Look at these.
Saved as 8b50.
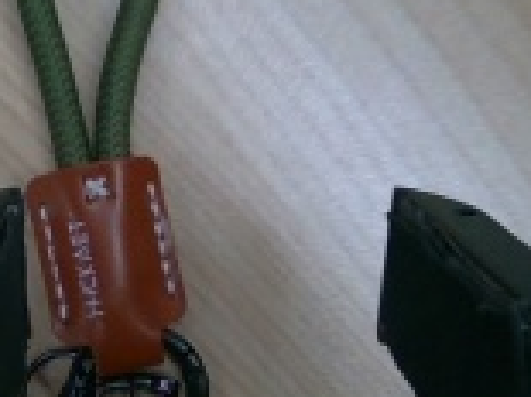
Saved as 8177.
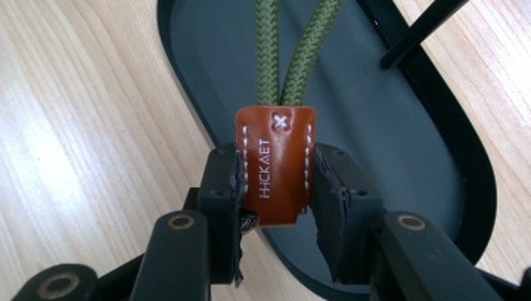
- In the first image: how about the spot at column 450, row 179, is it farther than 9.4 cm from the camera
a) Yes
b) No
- a) Yes
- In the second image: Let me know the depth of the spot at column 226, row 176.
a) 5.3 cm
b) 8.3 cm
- b) 8.3 cm
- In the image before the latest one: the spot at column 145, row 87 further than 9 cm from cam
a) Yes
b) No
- a) Yes
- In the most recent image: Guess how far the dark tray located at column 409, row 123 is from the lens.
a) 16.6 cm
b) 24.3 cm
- b) 24.3 cm
